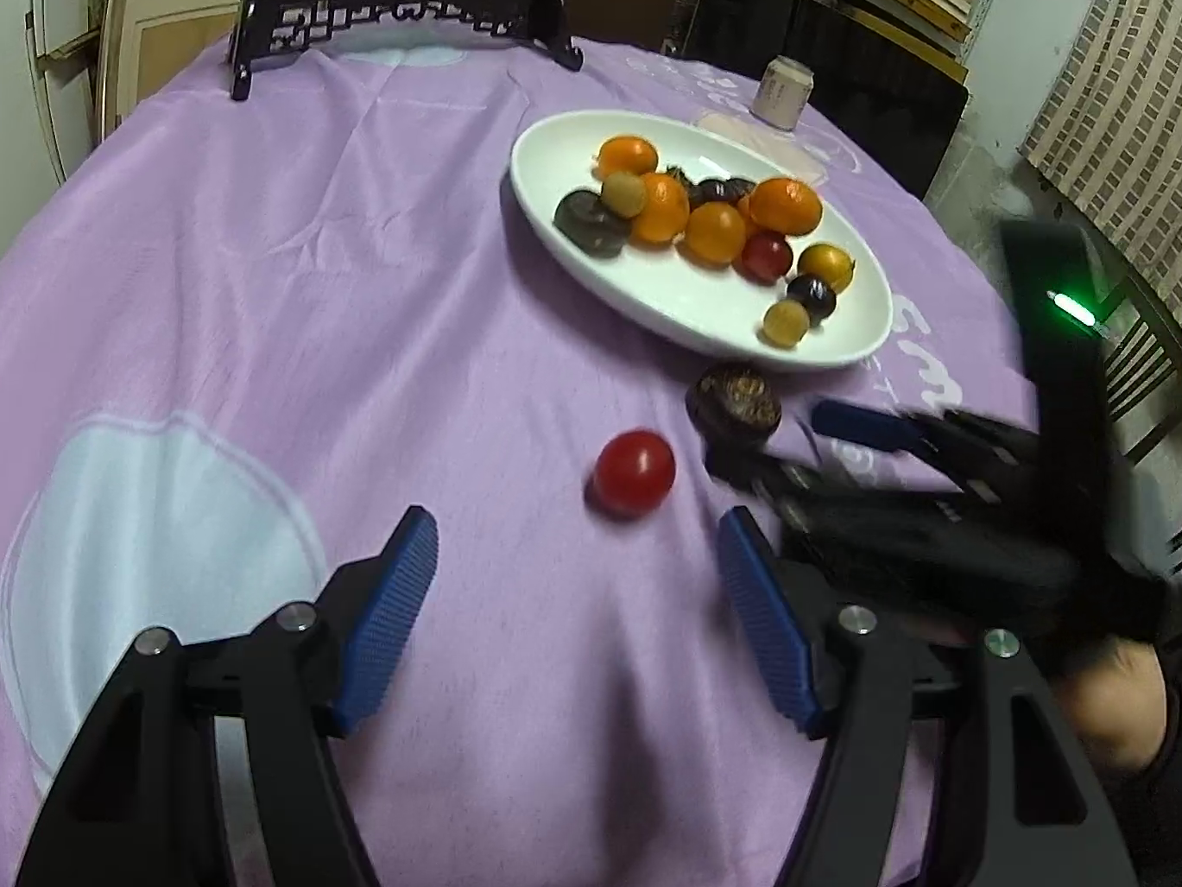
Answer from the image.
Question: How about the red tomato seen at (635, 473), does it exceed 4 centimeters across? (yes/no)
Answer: No.

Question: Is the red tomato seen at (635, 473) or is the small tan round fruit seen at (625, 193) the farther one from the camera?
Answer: The small tan round fruit.

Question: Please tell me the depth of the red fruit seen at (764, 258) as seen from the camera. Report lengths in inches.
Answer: 11.6 inches.

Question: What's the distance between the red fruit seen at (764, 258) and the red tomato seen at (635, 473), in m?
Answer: 0.180 meters.

